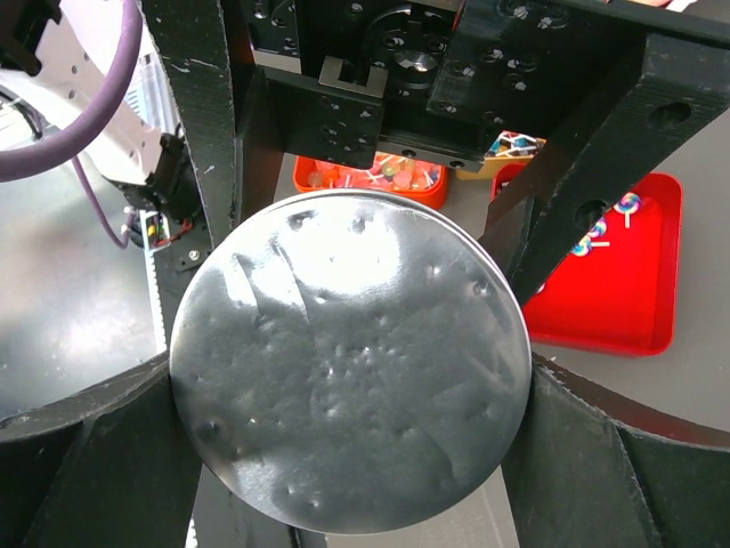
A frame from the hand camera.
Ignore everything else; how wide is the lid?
The lid is roughly 8.2 centimeters across.
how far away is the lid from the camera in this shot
In camera coordinates, the lid has a depth of 10.2 centimeters.
